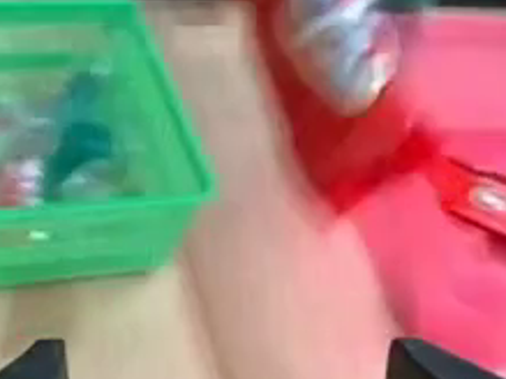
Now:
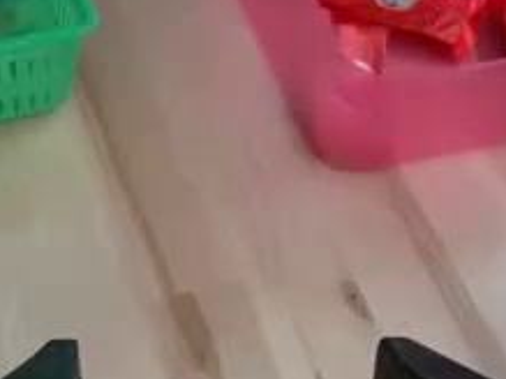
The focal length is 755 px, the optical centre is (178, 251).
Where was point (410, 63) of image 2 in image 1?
[505, 267]
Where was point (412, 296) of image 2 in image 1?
out of view
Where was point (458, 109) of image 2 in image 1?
out of view
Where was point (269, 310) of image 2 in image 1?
out of view
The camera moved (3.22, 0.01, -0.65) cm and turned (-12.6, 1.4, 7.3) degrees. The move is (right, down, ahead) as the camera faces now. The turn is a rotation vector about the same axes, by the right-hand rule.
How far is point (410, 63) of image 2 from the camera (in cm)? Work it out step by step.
Same point in image 1: (505, 267)
Lens distortion: small
With the camera's turn undone = (505, 267) rotated by (12.6, -1.4, -7.3) degrees = (480, 58)
Shift in x = 480 - 410 = 70 px
Pixels from centre = 480 - 178 = 302 px
Depth = (focal length * move right - pixels from centre * move ahead) / shift = (755 * 3.22 - 302 * (-0.65)) / 70 = (2431.1 - (-196.3)) / 70 = 2627.4 / 70 = 37.5 cm
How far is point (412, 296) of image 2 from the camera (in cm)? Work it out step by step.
Same point in image 1: out of view, so can't triangulate
Depth ~ 30.3 cm
